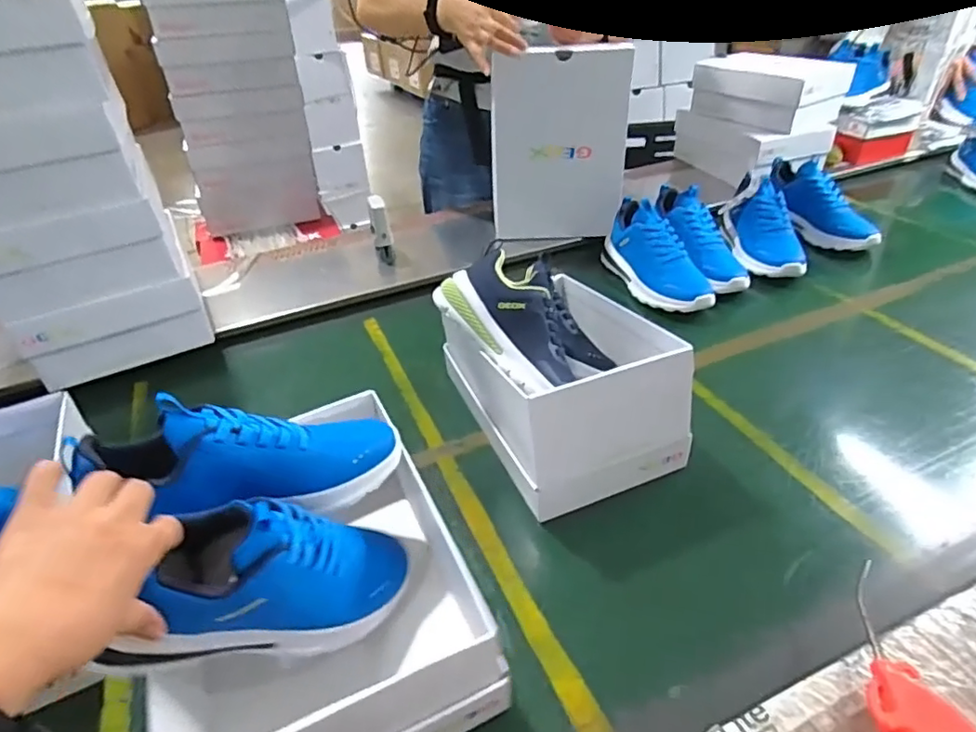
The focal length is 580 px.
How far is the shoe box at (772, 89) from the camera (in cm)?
125.8
